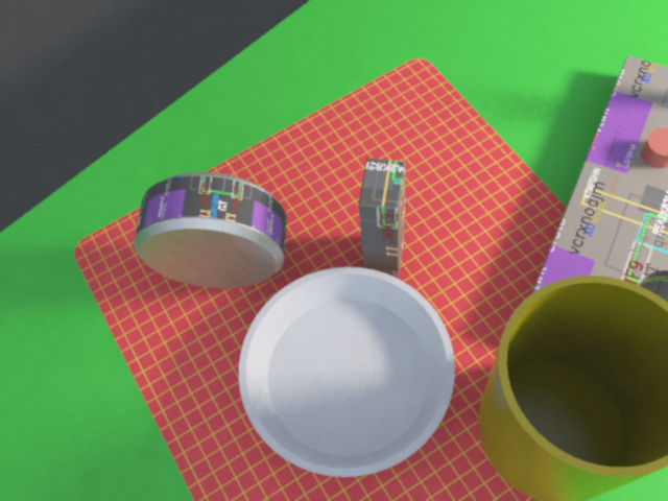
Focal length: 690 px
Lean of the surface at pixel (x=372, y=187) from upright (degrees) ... 90
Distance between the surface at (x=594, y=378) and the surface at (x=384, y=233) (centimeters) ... 14
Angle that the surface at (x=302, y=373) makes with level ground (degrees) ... 0
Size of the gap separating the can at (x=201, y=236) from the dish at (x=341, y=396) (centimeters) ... 1
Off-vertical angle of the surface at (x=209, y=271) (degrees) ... 0
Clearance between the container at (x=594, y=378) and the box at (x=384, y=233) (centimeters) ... 8
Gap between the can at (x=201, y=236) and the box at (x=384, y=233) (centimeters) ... 4
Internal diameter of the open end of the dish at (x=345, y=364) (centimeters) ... 11
